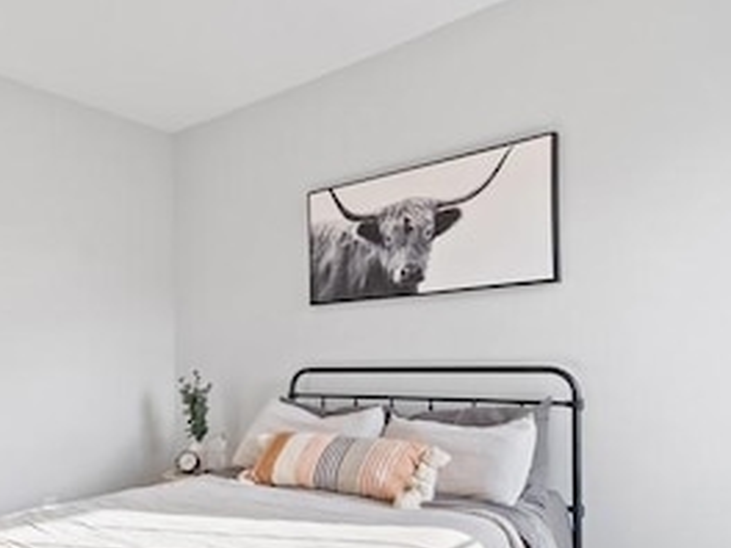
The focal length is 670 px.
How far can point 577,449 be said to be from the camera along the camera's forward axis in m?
2.95

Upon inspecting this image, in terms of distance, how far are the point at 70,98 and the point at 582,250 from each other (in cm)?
292

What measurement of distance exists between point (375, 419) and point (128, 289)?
78.1 inches

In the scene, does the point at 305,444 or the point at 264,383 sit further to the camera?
the point at 264,383

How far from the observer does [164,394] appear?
4353mm

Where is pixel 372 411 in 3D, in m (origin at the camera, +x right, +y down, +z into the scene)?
(0.00, 0.66, 3.18)

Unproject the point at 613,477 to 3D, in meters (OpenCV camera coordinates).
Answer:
(0.96, 0.86, 2.95)

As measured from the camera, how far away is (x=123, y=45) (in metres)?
3.44

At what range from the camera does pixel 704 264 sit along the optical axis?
9.59 feet

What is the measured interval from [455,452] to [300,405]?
106 centimetres

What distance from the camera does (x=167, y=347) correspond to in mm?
4415

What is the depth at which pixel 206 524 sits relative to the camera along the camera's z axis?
2.10m

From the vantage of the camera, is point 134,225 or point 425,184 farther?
point 134,225

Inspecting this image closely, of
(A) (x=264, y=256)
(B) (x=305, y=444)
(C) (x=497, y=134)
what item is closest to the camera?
(B) (x=305, y=444)

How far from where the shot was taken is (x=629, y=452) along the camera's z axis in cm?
294

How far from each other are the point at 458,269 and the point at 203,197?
75.0 inches

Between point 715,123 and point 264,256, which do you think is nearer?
point 715,123

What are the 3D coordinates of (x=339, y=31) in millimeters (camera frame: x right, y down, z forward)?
(-193, -1126, 3560)

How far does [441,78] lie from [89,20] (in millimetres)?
1691

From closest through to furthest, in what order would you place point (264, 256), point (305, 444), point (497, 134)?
point (305, 444) → point (497, 134) → point (264, 256)

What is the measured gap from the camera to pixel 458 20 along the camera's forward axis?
3589 mm

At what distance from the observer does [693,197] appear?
298 centimetres

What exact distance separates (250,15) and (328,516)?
230 centimetres
